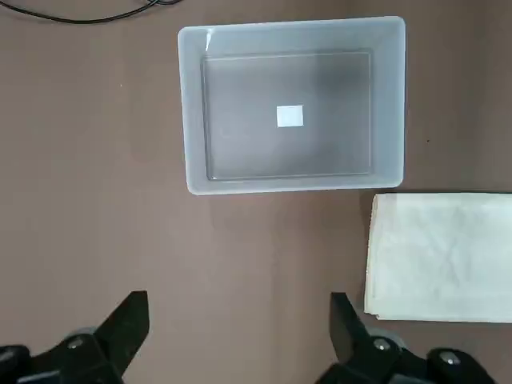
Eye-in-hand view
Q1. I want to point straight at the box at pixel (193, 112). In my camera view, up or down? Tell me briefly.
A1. Direction: up.

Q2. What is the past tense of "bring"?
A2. Brought

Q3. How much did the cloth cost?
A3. Can't tell from the photo.

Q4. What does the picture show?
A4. It shows a brown surface with an empty plastic bin, a folded off-white cloth and a black cable, seen from above two black gripper fingers.

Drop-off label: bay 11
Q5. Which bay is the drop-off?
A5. The drop-off is bay 11.

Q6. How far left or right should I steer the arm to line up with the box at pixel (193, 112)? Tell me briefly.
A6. Close to 10.0 cm left.

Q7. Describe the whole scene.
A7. An empty, pale translucent plastic bin with a small white square in its middle sits on a brown surface. A folded off-white cloth lies at the right, and a black cable runs across the top left corner. Two black gripper fingers reach in from the bottom edge.

